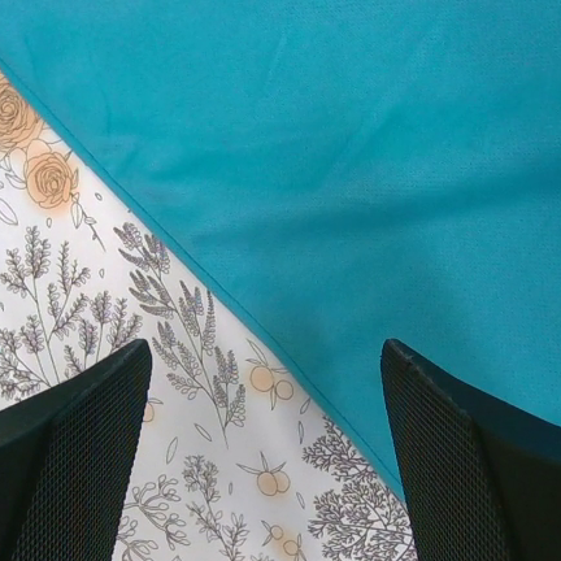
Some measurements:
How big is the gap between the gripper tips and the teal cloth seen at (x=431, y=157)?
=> The teal cloth seen at (x=431, y=157) is 10.4 centimeters away.
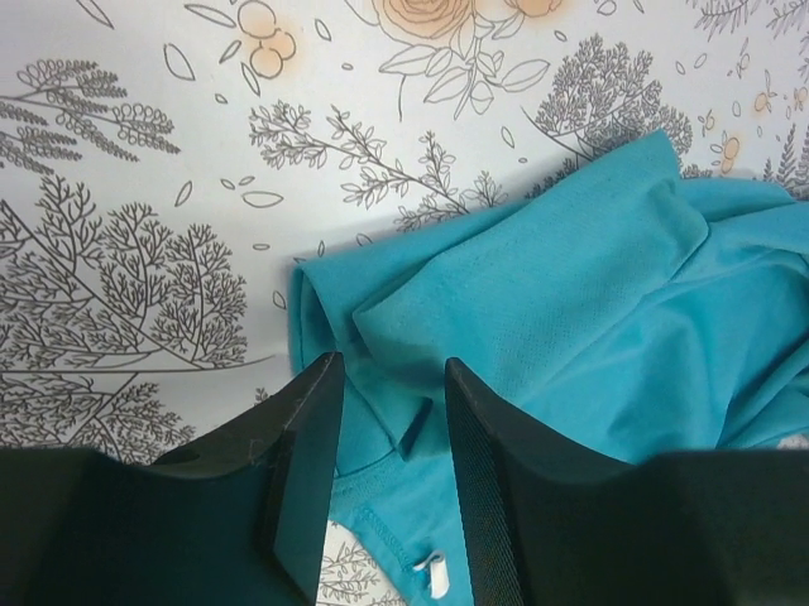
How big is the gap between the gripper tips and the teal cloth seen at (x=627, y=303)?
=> The teal cloth seen at (x=627, y=303) is 10.8 centimeters away.
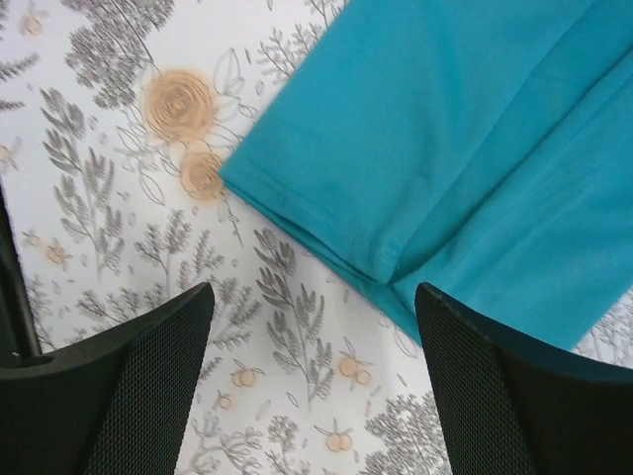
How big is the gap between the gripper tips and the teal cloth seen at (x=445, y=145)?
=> The teal cloth seen at (x=445, y=145) is 12.4 centimeters away.
